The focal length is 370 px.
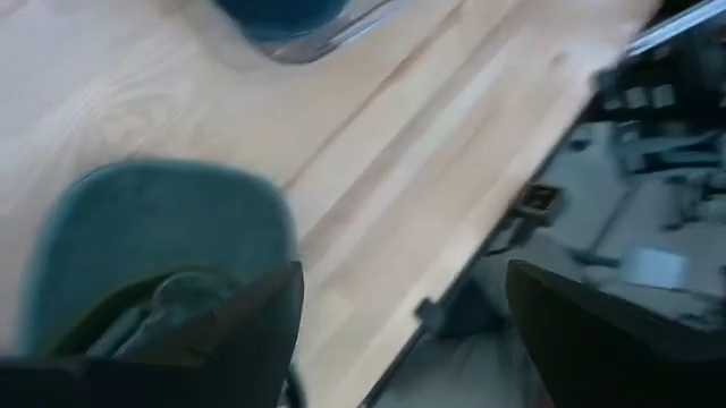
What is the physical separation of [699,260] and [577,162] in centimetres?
216.1

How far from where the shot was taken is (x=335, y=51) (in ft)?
1.014

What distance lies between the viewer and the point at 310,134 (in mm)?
310

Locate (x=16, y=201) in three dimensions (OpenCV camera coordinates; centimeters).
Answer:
(-21.3, -0.4, 22.1)

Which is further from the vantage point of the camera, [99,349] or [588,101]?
[588,101]

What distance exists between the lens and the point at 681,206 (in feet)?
9.047

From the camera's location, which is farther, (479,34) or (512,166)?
(512,166)

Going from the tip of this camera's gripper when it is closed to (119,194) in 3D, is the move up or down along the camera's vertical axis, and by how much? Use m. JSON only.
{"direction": "up", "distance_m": 0.028}

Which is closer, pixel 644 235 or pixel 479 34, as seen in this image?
pixel 479 34

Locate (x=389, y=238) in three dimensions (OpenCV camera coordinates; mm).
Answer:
(24, 31, 372)

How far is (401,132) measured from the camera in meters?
0.358

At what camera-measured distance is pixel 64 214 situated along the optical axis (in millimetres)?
217

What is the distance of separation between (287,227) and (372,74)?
0.156 m

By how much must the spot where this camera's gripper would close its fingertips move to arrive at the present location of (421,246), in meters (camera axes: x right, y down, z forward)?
(0.049, 0.023, 0.287)

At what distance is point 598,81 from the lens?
1.694 feet

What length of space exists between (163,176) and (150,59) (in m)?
0.078

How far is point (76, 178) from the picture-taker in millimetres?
233

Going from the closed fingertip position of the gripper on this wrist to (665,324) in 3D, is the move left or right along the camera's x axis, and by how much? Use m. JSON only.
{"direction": "right", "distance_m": 0.043}

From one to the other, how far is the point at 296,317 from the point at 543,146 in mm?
467

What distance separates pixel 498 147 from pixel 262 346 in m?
0.411

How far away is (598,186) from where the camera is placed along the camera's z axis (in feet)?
6.967

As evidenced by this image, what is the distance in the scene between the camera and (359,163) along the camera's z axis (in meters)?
0.339

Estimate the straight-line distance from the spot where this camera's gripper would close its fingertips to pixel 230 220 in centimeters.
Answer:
20.6

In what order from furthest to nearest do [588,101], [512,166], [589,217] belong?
[589,217]
[588,101]
[512,166]

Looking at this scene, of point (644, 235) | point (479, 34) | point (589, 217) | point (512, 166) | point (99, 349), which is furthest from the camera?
point (644, 235)

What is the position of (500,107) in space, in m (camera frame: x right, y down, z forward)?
(0.156, -0.116, 0.424)

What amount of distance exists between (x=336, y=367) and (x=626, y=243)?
2717mm
